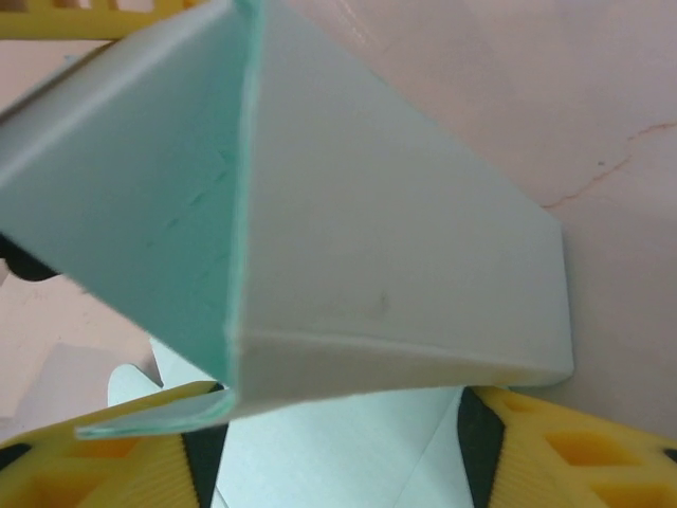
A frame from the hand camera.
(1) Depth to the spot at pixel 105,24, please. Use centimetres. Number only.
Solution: 8.8
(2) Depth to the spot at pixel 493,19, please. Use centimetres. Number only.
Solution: 16.4
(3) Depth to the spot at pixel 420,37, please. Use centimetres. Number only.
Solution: 18.9
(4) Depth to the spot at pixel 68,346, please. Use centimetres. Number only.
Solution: 33.5
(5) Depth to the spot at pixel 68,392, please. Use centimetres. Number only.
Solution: 30.3
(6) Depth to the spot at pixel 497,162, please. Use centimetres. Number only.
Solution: 14.0
